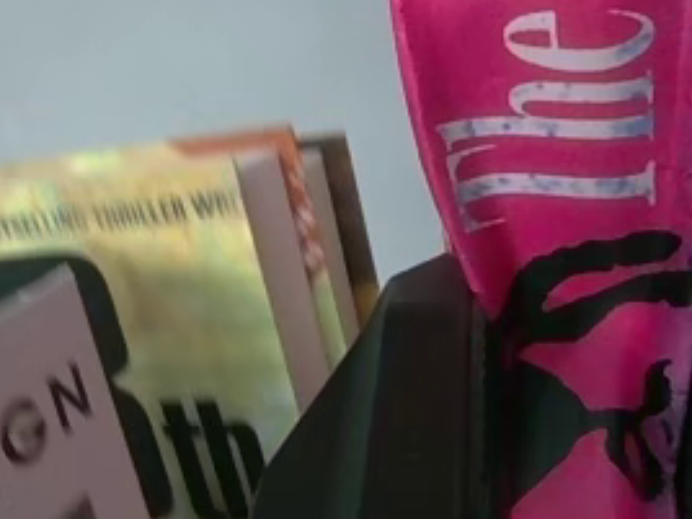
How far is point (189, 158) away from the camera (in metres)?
0.254

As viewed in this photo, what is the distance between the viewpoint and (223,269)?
265 mm

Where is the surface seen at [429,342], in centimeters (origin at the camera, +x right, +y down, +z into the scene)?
(0.6, 0.6, 7.5)

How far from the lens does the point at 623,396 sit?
76 millimetres

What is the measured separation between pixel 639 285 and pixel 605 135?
1.1 cm

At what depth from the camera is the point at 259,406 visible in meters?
0.279

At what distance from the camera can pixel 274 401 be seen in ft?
0.906

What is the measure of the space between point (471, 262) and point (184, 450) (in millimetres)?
229

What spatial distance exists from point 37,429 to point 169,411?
0.355 ft

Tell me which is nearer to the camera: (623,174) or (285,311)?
(623,174)

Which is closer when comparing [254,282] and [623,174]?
[623,174]

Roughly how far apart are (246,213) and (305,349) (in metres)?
0.044

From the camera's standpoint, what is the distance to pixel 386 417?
68mm

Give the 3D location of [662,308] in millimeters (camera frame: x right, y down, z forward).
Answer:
(23, 4, 74)

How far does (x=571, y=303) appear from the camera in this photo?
75mm

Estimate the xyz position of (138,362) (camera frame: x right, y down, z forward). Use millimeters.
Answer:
(-56, 28, 288)

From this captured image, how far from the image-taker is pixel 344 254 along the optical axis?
11.63 inches

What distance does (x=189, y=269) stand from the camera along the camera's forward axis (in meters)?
0.268

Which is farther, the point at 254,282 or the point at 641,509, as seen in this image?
the point at 254,282

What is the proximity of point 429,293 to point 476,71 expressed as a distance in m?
0.018

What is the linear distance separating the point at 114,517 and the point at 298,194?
0.103 meters
